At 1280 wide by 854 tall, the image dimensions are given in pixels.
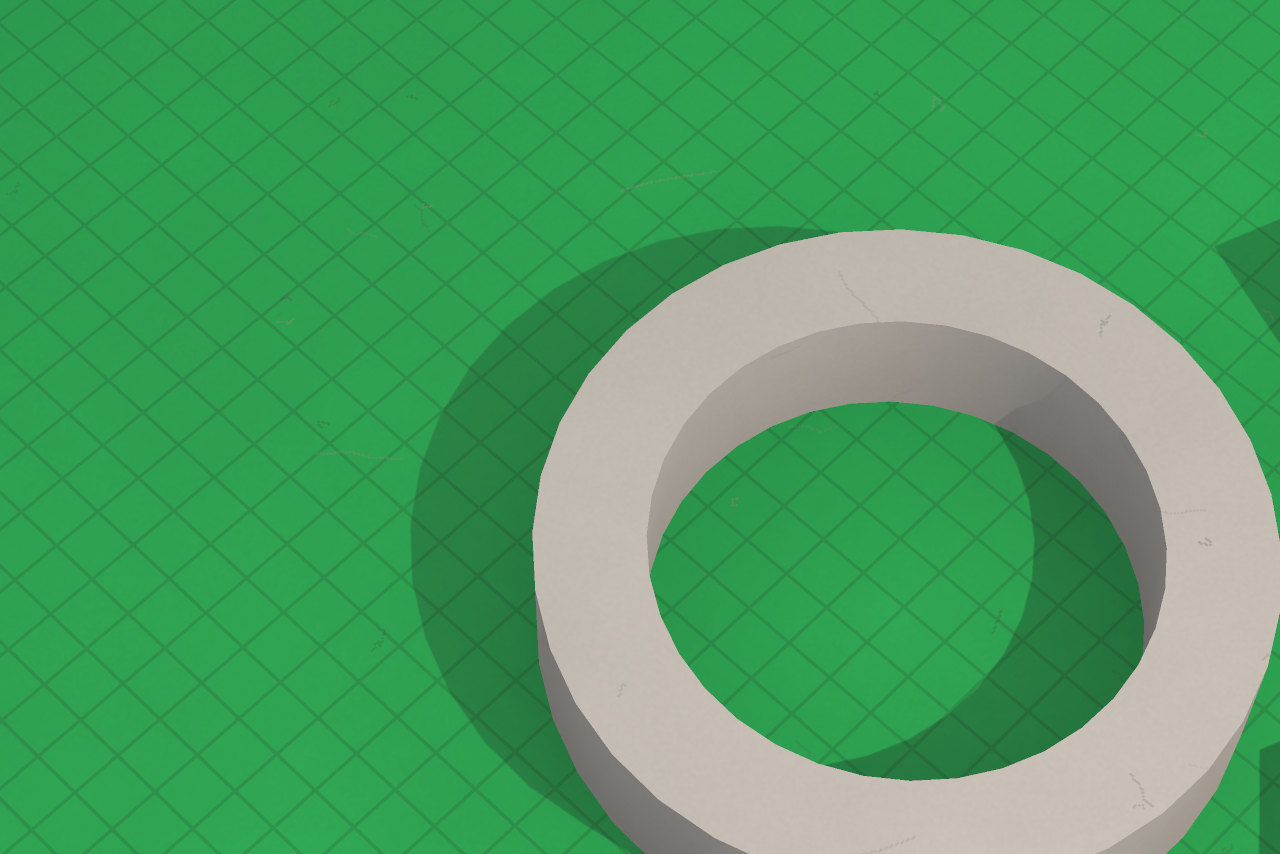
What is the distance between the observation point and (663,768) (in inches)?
18.17

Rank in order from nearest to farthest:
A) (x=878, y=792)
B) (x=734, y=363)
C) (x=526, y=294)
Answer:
(x=878, y=792) → (x=734, y=363) → (x=526, y=294)

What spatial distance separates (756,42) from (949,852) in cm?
16.1

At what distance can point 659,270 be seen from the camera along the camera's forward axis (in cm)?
53.2

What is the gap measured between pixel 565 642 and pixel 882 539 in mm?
62

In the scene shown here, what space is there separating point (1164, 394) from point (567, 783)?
10.7 centimetres

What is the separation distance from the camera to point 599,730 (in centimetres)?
46.4

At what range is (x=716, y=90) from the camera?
0.55m

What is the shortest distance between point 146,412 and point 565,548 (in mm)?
80

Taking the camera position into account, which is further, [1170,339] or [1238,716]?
[1170,339]

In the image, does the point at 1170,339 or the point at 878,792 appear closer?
the point at 878,792

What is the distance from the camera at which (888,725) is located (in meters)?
0.49

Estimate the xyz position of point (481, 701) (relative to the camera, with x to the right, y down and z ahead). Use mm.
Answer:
(-24, 41, 493)

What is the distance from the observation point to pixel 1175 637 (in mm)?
472

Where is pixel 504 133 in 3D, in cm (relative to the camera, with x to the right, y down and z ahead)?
(-2.3, -4.9, 54.5)

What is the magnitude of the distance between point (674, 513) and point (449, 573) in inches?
1.42

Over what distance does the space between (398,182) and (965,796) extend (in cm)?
14.9

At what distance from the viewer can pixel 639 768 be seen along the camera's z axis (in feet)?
1.51

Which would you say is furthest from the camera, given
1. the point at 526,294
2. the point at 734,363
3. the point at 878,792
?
the point at 526,294

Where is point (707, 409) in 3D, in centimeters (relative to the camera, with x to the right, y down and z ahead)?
(1.0, -0.3, 49.6)

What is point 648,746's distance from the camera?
1.520 ft

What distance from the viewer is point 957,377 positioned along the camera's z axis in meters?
0.51

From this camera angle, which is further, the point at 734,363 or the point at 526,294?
the point at 526,294
